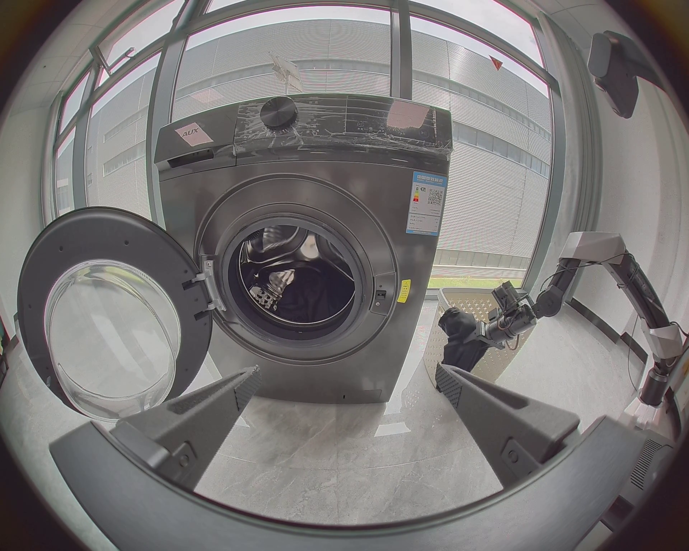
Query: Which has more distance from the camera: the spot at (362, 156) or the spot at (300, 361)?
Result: spot at (300, 361)
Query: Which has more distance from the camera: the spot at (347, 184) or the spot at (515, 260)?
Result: spot at (515, 260)
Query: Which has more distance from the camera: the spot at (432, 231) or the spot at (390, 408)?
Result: spot at (390, 408)
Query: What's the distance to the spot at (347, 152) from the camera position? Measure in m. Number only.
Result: 0.265
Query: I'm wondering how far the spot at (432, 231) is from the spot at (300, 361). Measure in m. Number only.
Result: 0.447
